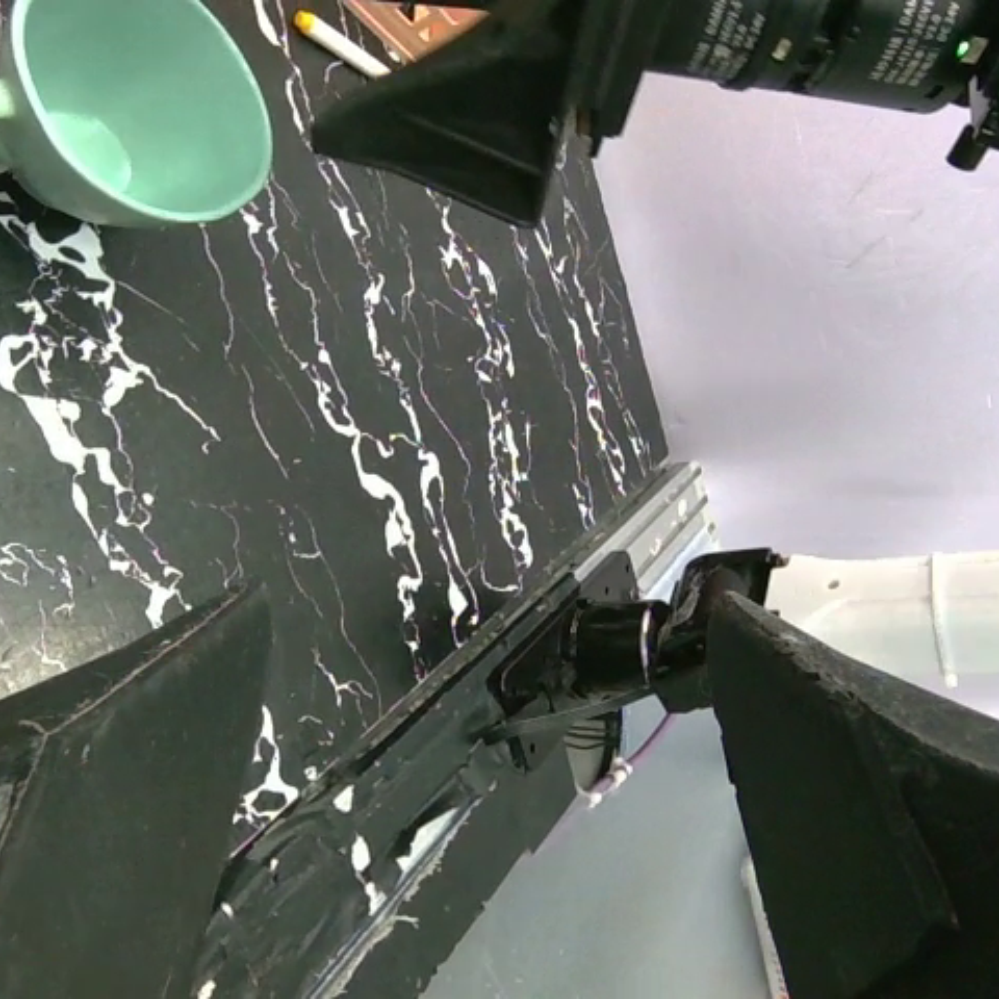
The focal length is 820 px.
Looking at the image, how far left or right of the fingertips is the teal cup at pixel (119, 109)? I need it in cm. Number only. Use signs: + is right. -14.3
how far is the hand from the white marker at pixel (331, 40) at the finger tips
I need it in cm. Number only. 38.7
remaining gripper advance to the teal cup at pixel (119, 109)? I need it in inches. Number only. 9.1
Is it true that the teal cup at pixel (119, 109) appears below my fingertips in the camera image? no
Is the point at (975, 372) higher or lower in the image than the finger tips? higher
